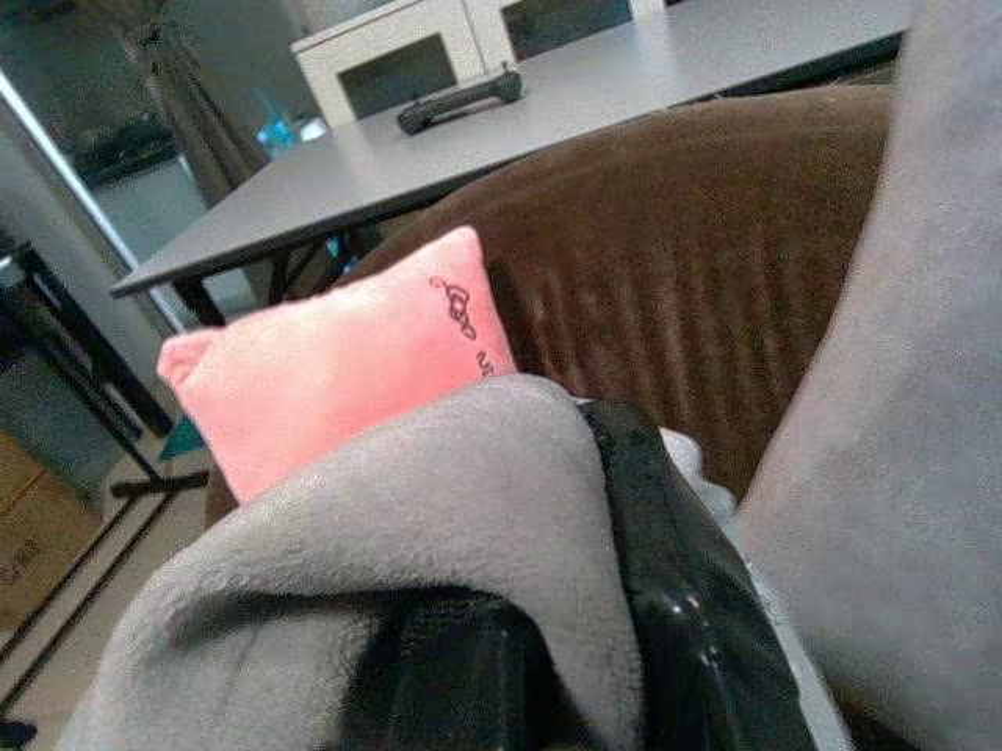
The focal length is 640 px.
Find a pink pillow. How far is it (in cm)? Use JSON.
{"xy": [276, 387], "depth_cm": 48.0}
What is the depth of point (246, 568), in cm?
6.0
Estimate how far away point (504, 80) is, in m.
0.923
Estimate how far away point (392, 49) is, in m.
1.240
